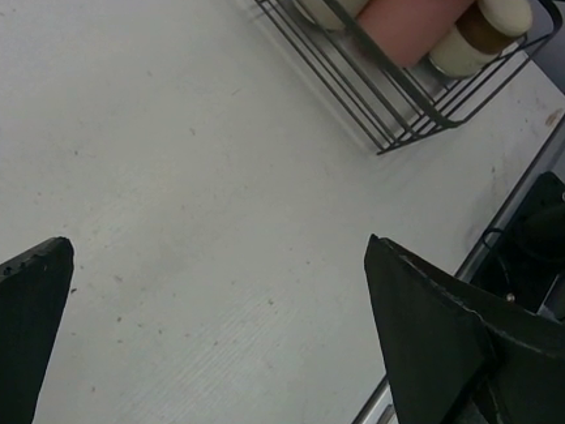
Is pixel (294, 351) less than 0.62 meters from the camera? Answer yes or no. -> Yes.
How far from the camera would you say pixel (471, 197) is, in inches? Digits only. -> 22.2
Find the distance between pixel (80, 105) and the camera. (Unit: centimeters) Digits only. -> 40.2
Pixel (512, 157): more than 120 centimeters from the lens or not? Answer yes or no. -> No.
